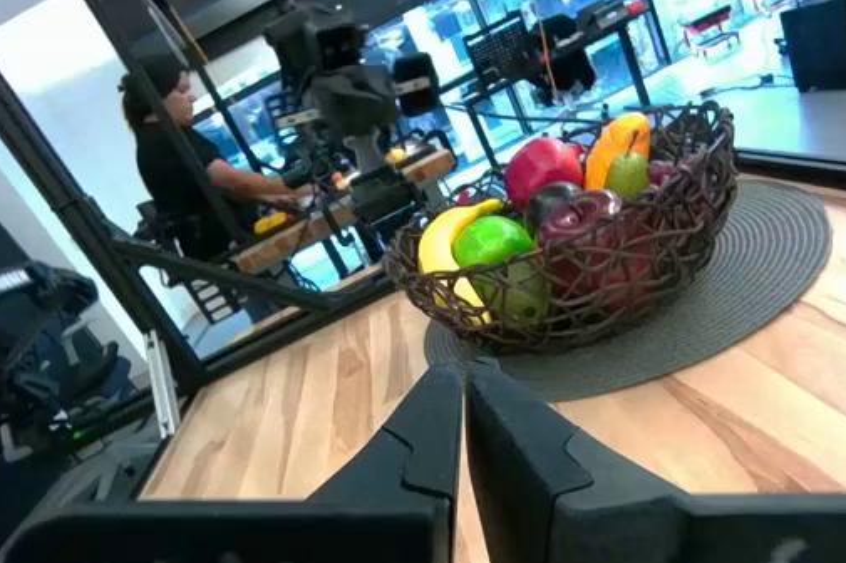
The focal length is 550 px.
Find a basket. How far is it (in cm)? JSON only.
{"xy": [590, 235], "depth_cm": 36.8}
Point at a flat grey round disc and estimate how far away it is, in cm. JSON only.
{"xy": [791, 250], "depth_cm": 41.8}
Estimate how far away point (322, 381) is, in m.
0.63
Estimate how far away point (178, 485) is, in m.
0.56
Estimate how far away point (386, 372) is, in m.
0.57
